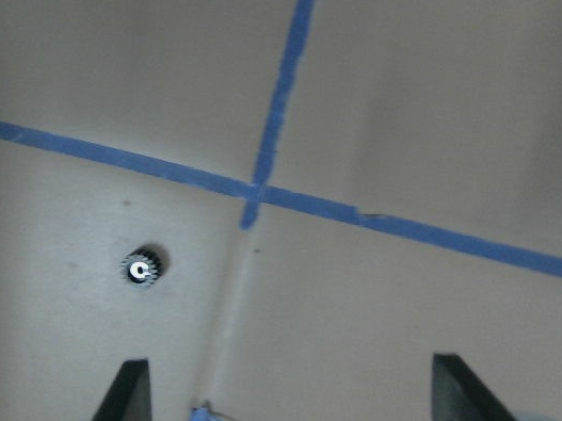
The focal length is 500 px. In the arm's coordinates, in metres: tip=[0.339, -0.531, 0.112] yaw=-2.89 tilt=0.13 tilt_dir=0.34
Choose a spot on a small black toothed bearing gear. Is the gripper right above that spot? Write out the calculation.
Small black toothed bearing gear: at (141, 266)
Spot straight below the gripper: (300, 269)
Error right in the image: about -0.092 m
Error up in the image: about 0.001 m
Image right, in the arm's axes = (cos(yaw), sin(yaw)) = (cos(-2.89), sin(-2.89)) = (-0.969, -0.249)
Image up, in the arm's axes = (-sin(yaw), cos(yaw)) = (0.249, -0.969)
Move = error right * image right + error up * image up = -0.092 * (-0.969, -0.249) + 0.001 * (0.249, -0.969) = (0.089, 0.022) m
New position = tip + move = (0.339, -0.531) + (0.089, 0.022) = (0.428, -0.509) m
Distance to move = sqrt(0.089^2 + 0.022^2) = 0.092 m
Lined up (within 0.02 m)? 0.092 >= 0.02, so no
